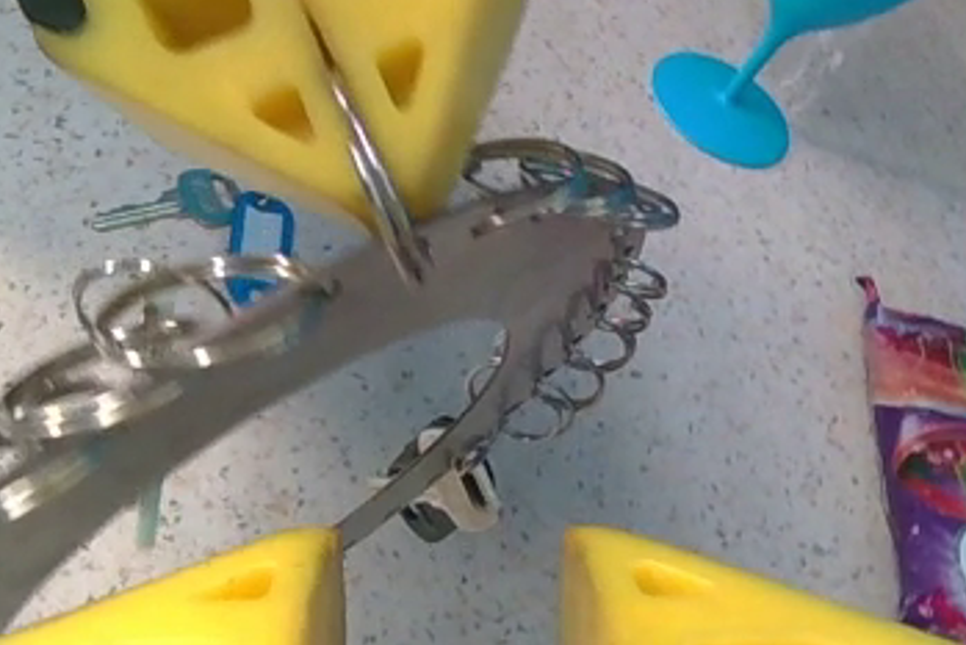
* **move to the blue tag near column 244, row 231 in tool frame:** 6.7 centimeters left, 10.6 centimeters down and 25.4 centimeters forward
